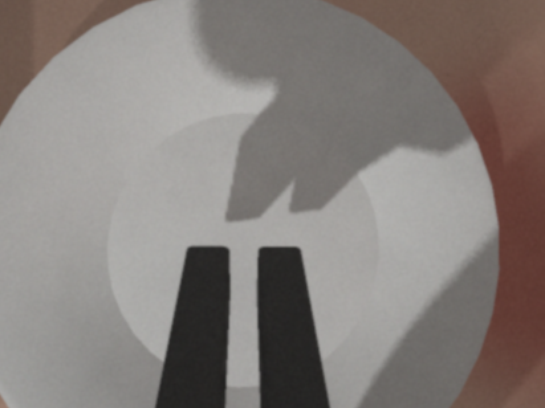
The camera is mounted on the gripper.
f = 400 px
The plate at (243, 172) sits 0.155 metres from the camera.
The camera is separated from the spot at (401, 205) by 0.164 metres.
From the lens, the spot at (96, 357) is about 0.139 metres away.
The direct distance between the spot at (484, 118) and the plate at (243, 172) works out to 0.109 metres.
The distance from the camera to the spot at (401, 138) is 0.159 metres.
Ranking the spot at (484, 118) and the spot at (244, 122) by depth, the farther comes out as the spot at (484, 118).
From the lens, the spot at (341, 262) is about 0.163 metres away.
